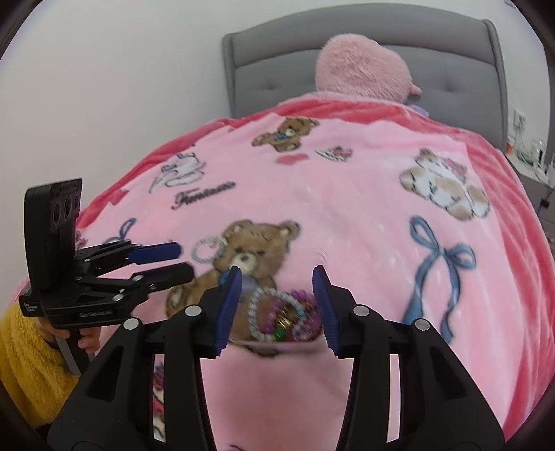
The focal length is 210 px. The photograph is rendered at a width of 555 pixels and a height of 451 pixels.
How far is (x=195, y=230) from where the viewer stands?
0.40 metres

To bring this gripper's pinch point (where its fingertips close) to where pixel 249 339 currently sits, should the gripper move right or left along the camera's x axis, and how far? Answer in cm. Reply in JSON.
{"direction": "left", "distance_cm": 3.1}

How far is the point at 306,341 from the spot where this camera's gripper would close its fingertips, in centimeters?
11.8

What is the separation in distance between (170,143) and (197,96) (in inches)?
18.33

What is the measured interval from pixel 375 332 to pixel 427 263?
9.39 inches

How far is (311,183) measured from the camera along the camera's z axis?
0.43 metres

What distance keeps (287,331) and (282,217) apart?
0.21m

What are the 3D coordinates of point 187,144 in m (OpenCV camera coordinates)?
(-0.379, -0.322, 0.822)

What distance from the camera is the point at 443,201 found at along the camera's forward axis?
0.998 ft

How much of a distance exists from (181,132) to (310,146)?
0.82 metres

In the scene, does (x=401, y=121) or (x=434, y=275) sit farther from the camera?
(x=401, y=121)

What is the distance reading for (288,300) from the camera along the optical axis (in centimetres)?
23.3

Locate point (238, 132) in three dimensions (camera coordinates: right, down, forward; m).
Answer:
(-0.145, -0.331, 0.759)

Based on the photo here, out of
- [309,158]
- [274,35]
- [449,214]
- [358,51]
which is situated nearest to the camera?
[449,214]

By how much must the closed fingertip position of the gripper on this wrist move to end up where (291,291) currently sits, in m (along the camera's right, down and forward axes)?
(0.018, 0.055, 0.129)

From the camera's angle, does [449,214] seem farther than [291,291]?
Yes

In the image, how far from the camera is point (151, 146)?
0.92 m

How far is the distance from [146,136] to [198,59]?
1.858 ft

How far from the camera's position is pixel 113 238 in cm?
41.5

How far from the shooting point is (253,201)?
0.43 m

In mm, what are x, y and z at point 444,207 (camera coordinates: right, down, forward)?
(298, -21, 292)

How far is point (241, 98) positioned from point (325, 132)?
797 mm

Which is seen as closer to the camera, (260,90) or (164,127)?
(164,127)

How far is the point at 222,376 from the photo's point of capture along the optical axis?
0.18 m

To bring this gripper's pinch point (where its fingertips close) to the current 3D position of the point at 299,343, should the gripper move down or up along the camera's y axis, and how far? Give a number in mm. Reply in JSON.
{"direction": "down", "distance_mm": 95}

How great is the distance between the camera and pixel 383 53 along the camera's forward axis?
0.56 m

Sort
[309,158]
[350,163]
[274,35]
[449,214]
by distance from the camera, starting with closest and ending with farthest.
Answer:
[449,214], [350,163], [309,158], [274,35]
